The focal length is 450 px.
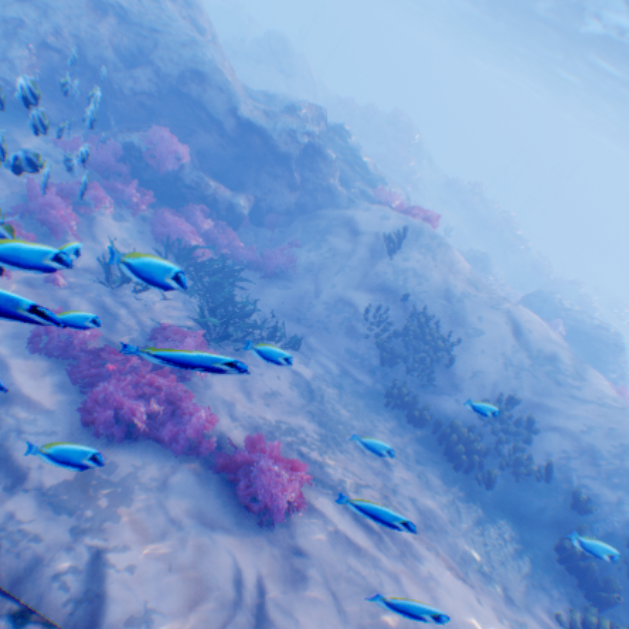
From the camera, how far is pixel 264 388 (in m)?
9.81

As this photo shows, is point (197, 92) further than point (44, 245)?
Yes

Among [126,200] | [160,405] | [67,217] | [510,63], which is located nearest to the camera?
[160,405]

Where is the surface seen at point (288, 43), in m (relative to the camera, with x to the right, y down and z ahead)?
(-1.92, -19.15, 32.07)

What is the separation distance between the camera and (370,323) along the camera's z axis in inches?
511

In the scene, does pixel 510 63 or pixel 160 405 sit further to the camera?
pixel 510 63

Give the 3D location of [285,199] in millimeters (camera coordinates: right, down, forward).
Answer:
(-1007, -3883, 15246)

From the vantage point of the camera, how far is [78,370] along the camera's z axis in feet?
25.2

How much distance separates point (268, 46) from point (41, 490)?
33857mm

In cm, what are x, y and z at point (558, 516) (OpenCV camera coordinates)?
(496, 412, 944)

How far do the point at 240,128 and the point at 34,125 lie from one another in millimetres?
8073

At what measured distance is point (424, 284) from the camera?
1359 centimetres

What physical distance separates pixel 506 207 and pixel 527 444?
6202cm

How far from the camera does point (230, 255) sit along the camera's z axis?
45.0 ft

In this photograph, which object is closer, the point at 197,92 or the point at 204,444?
the point at 204,444

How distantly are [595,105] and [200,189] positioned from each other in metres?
42.2

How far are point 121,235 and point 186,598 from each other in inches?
350

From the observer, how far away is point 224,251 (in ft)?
44.7

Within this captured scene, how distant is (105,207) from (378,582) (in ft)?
34.4

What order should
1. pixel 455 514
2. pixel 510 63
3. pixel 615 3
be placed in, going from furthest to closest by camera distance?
pixel 510 63 > pixel 615 3 > pixel 455 514

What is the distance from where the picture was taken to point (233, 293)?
41.3 feet

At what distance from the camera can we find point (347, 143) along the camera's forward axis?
60.6 feet

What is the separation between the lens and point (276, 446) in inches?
282
